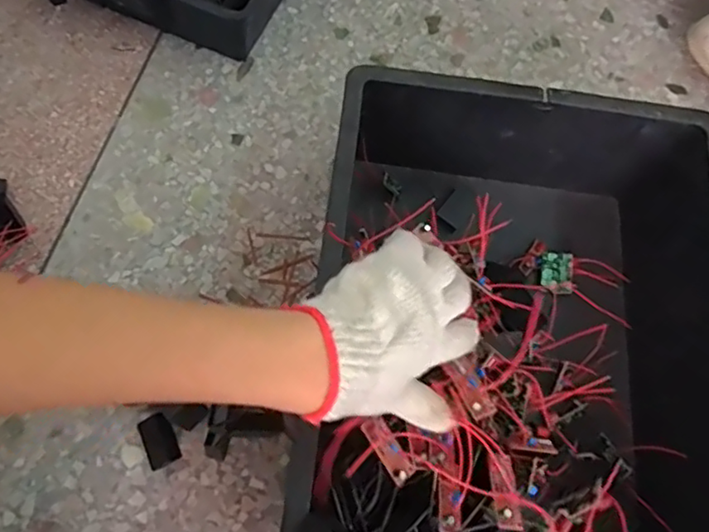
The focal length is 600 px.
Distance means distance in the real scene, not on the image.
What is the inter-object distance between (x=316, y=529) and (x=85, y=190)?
1.518 feet

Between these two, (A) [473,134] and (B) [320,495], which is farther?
(A) [473,134]

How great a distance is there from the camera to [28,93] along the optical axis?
2.302 ft

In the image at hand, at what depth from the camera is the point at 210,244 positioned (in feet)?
2.20

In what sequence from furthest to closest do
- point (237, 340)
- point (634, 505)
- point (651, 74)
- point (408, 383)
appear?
point (651, 74) → point (634, 505) → point (408, 383) → point (237, 340)

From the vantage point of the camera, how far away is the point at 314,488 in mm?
447

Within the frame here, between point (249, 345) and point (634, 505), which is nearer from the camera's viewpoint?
point (249, 345)

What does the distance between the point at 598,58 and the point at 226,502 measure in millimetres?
730

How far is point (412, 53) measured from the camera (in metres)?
0.80

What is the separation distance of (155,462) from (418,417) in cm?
30.7

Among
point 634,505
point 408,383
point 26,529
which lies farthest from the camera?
point 634,505

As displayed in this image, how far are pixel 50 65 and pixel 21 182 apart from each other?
175 mm

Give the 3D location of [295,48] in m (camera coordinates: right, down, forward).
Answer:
(-0.081, -0.293, 0.778)

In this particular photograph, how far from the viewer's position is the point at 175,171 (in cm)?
69.8

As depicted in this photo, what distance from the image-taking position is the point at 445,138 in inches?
26.05

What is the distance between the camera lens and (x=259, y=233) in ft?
2.26

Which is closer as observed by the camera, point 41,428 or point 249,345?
point 249,345

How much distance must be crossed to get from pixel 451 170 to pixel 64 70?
0.51 metres

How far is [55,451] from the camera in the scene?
0.58m

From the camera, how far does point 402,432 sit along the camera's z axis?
0.42 m

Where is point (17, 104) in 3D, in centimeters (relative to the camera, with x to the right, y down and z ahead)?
(-42.0, -20.0, 69.3)

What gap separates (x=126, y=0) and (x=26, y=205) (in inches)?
11.05

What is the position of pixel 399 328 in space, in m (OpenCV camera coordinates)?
(0.025, 0.035, 0.359)
